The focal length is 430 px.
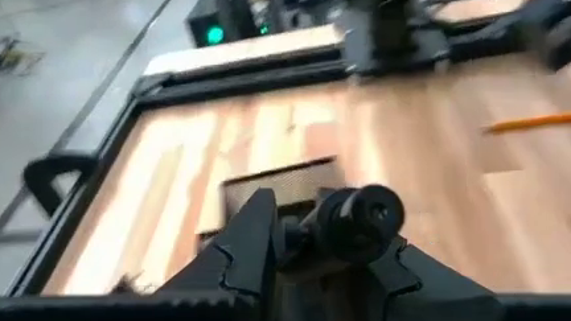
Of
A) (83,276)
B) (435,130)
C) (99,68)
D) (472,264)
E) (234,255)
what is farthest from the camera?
(99,68)

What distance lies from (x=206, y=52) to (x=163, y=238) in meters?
0.408

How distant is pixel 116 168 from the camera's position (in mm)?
527

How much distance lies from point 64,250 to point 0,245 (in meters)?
1.700

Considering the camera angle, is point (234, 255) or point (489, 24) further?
point (489, 24)

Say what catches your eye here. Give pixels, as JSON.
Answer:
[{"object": "organizer", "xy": [280, 181]}]

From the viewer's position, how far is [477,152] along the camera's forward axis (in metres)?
0.415

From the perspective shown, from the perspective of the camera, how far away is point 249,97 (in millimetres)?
584

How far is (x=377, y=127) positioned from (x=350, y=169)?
0.072m

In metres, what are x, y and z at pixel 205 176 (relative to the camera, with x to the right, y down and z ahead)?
(-0.090, 0.017, 0.477)

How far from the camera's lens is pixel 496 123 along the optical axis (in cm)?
43.8

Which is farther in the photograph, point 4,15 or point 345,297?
point 4,15

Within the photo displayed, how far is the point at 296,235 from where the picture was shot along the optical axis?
91 mm

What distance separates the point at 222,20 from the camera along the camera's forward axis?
1.592 metres

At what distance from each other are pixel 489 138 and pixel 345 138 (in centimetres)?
14.2

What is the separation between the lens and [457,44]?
0.530m

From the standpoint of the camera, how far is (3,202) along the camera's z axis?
2.007 meters

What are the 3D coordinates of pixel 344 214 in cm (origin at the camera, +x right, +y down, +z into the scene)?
(1.0, 0.9, 7.6)
